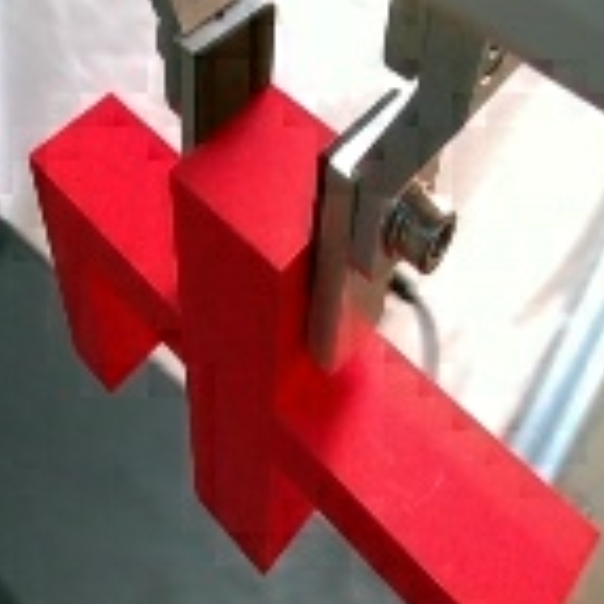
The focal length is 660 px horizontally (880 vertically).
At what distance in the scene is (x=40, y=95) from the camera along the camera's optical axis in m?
0.698

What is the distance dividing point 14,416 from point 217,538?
0.197m

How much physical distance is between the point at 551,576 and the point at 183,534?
0.412 m

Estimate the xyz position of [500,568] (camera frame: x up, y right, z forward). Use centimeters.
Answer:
(-4.0, 3.9, 13.1)

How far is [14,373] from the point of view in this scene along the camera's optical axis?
0.567m

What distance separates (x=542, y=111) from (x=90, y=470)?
0.421m

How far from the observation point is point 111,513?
50.8 centimetres

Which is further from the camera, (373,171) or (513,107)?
(513,107)

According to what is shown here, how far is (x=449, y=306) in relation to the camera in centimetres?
55.6

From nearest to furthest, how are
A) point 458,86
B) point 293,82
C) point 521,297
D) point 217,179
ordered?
point 458,86 < point 217,179 < point 521,297 < point 293,82

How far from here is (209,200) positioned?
130mm

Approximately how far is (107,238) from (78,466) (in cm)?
39.9

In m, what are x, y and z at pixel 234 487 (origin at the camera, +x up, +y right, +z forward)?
(-0.038, -0.019, 0.178)

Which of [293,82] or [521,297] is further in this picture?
[293,82]

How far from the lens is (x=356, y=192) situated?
0.113 meters

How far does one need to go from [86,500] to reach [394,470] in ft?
1.407

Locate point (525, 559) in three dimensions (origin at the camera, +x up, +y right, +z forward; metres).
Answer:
(-0.039, 0.045, 0.133)

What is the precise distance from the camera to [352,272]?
125 mm

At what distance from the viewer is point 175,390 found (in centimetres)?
57.4

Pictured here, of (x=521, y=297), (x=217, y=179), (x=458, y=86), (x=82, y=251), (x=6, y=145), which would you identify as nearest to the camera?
(x=458, y=86)

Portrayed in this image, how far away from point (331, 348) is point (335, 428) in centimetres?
1.7

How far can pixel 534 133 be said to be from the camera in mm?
553

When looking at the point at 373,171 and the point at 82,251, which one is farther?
the point at 82,251
